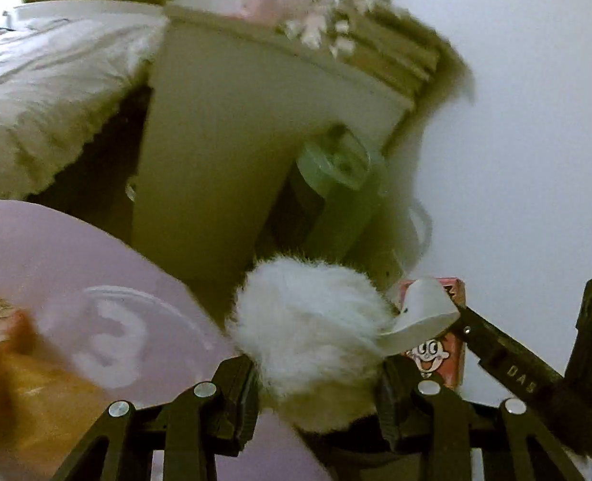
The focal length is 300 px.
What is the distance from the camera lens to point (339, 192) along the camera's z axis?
1.708ft

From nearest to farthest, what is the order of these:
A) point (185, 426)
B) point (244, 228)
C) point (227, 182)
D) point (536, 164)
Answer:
point (185, 426)
point (536, 164)
point (227, 182)
point (244, 228)

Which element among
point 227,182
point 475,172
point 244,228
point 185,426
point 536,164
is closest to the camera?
point 185,426

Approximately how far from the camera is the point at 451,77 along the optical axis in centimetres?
57.3

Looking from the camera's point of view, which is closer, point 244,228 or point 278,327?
point 278,327

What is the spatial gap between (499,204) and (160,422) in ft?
1.854

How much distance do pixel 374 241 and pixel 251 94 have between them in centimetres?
46.0

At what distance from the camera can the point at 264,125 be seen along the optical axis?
0.613 m

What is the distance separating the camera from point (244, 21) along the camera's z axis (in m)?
0.445

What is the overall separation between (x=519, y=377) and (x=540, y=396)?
0.018 m

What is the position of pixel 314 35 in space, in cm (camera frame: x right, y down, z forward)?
(3.8, -57.5, 68.1)

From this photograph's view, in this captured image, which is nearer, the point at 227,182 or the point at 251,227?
the point at 227,182

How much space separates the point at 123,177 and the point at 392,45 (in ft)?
3.604

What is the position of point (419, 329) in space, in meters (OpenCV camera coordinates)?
(0.043, 0.031, 0.093)

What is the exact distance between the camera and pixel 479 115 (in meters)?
0.497

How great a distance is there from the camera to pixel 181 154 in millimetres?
617

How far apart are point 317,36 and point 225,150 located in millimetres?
411

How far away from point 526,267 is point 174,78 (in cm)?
73.2

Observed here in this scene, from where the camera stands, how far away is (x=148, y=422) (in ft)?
0.212

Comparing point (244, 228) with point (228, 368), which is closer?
point (228, 368)

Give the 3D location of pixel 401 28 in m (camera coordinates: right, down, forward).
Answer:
(0.216, -0.469, 0.494)

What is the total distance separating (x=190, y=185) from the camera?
2.217 feet

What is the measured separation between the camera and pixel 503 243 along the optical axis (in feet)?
1.388
